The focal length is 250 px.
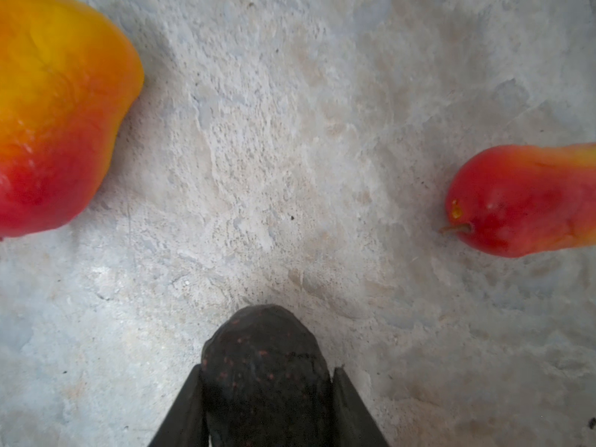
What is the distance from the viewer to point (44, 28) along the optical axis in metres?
0.07

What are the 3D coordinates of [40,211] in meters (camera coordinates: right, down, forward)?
(-0.084, -0.004, 0.078)

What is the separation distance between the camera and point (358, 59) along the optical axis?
0.409ft

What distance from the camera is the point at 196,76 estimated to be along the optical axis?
0.370 ft

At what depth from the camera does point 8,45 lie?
0.219 ft

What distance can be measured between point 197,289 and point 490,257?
0.502 ft

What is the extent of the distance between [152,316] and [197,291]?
0.076 ft

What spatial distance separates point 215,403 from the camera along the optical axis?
7.7cm

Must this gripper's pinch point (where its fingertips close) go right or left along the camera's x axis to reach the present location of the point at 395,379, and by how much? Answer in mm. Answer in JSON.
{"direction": "right", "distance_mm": 58}

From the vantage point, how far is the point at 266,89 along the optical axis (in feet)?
0.39

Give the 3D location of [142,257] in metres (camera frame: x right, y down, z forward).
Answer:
(-0.072, 0.015, 0.112)

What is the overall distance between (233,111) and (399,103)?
0.266 feet

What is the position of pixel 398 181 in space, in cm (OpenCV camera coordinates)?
(5.0, -1.9, 13.0)

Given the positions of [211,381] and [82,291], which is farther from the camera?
[82,291]

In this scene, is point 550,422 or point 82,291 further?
point 550,422

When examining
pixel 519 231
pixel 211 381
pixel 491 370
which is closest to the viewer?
pixel 211 381

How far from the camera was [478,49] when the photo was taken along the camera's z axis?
134 mm

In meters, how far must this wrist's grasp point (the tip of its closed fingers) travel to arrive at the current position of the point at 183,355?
0.05

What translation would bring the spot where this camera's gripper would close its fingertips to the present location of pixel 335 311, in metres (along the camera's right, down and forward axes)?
(0.025, -0.012, 0.035)

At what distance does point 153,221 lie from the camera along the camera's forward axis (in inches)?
4.40

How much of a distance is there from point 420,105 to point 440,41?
30 mm

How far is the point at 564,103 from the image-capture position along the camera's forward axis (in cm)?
14.4

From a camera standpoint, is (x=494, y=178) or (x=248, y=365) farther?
(x=494, y=178)

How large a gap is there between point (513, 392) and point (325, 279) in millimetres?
126

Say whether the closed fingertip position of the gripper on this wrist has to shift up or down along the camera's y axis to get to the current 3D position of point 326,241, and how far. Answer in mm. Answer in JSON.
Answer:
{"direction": "up", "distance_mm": 45}

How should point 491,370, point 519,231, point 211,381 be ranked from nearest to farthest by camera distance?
1. point 211,381
2. point 519,231
3. point 491,370

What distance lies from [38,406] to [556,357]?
0.887 ft
